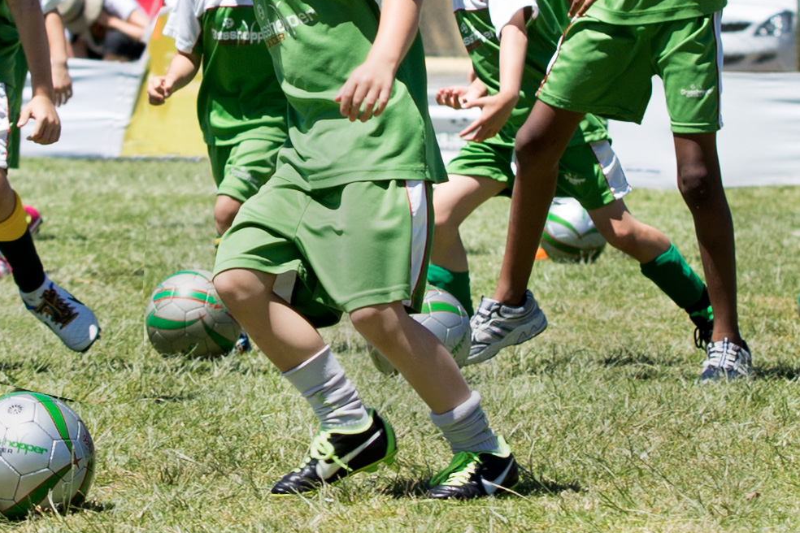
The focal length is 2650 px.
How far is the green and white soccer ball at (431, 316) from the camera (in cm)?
874.2
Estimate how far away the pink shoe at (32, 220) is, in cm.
1443.7
